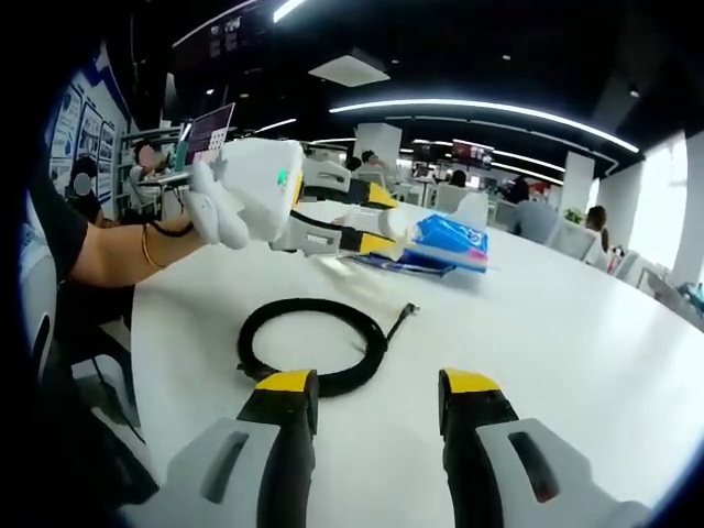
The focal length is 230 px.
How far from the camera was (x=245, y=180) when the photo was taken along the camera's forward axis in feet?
0.384

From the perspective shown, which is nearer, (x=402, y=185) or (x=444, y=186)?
(x=444, y=186)

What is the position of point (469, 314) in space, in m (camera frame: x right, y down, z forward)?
(0.122, 0.058, 0.273)

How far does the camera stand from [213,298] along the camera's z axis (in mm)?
229

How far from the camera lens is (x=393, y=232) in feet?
0.814

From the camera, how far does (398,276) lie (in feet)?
1.152

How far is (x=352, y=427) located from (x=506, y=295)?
318mm

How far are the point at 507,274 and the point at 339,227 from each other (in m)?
0.379

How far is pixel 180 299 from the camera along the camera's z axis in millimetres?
210

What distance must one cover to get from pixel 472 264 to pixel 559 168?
5722 millimetres

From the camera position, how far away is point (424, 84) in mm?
3011

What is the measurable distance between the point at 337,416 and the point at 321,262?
0.265 metres

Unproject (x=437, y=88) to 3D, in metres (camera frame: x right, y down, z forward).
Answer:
(1.128, -3.124, 3.044)

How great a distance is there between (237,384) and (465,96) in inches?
180.13

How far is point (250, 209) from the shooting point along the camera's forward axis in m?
0.124

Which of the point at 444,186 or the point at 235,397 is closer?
the point at 235,397

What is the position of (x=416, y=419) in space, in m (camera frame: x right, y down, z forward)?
(0.031, 0.105, 0.135)

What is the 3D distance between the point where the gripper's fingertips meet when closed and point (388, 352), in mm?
74

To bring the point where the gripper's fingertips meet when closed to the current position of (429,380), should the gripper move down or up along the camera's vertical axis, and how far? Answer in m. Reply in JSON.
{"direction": "down", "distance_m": 0.036}

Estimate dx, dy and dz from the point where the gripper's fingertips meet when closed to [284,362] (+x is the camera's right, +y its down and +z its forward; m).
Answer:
(-0.083, 0.021, 0.041)

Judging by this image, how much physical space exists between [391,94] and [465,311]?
4.719 m

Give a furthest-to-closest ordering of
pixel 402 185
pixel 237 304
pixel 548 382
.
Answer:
pixel 402 185 > pixel 237 304 > pixel 548 382

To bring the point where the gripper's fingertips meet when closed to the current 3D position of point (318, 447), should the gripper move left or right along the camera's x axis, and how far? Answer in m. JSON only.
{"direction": "left", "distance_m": 0.044}

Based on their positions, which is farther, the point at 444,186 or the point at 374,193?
the point at 444,186

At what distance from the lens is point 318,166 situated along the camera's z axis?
20.0 centimetres

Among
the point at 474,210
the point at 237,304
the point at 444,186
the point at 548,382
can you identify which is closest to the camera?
the point at 548,382

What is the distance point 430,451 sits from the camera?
111 mm
